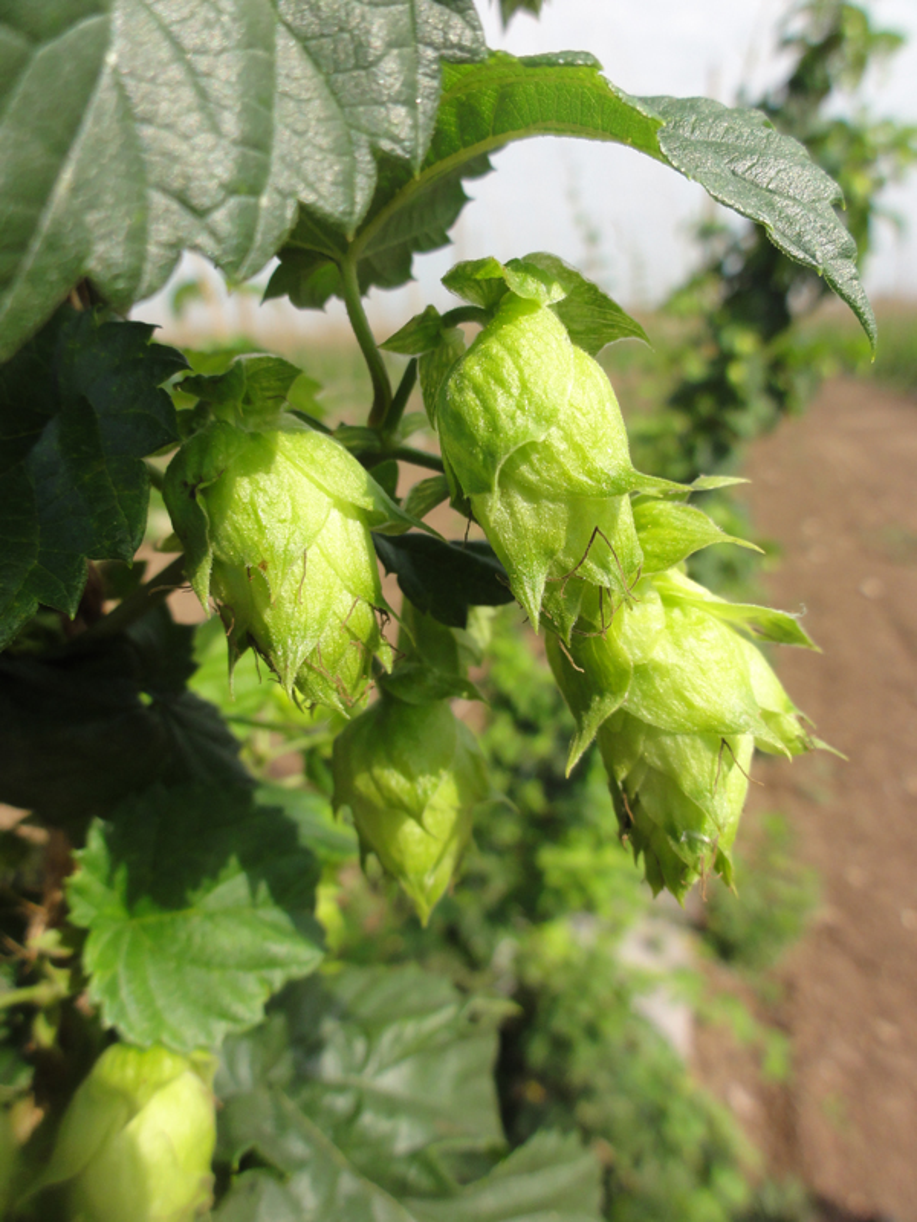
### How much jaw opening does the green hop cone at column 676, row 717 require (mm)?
To grasp the green hop cone at column 676, row 717, the gripper must open about 25 millimeters.

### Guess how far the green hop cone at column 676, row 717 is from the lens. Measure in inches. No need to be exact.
The green hop cone at column 676, row 717 is at a depth of 5 inches.

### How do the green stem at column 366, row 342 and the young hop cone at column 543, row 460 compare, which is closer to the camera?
Comparing the green stem at column 366, row 342 with the young hop cone at column 543, row 460, the nearer to the camera is the young hop cone.

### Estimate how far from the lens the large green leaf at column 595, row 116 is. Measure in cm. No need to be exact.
From the lens, the large green leaf at column 595, row 116 is about 12 centimeters away.

